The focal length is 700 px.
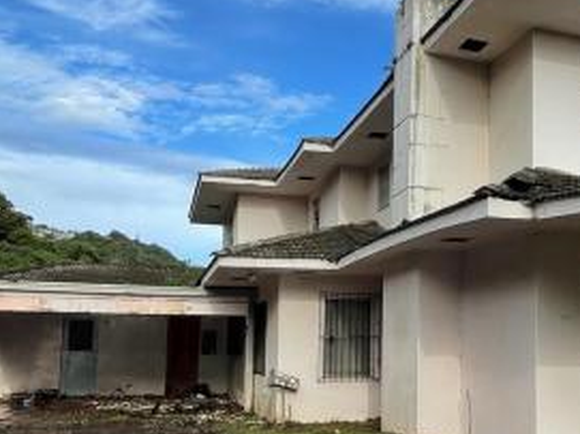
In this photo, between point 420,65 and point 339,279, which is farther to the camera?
point 339,279

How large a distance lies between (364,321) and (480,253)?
440 centimetres

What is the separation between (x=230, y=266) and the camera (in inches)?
516

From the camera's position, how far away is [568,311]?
7680mm

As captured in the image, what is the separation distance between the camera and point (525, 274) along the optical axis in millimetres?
7927

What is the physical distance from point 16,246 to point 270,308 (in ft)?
123

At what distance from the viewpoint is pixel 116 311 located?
52.3 feet

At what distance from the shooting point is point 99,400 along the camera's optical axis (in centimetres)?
1859

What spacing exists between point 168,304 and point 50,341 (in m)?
5.65

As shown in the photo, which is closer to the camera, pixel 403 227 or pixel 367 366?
pixel 403 227

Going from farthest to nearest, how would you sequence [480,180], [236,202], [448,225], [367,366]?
[236,202] > [367,366] > [480,180] > [448,225]

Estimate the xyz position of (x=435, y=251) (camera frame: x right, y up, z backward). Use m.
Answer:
(2.07, -0.48, -9.75)

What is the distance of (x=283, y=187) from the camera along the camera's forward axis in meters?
18.6

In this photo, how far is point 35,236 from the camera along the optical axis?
176ft

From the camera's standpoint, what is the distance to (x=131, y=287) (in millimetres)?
15963

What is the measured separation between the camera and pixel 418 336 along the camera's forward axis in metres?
9.50

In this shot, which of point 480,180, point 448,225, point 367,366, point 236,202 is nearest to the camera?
point 448,225

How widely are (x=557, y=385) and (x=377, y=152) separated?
7.52m

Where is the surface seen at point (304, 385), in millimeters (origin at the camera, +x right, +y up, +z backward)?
(315, -3070, -12782)

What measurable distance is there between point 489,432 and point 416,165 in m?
3.81

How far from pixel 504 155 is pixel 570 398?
3512 mm

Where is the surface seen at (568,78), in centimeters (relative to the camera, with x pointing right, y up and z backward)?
(357, 180, -868)

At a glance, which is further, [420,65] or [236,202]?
[236,202]
